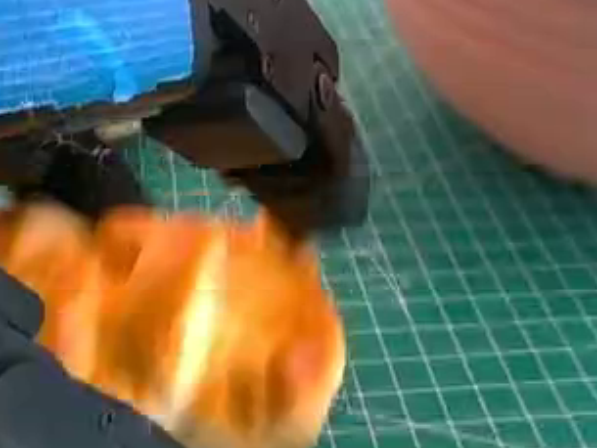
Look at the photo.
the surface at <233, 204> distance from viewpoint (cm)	23
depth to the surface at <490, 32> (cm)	21
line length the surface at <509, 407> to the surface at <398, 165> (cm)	9
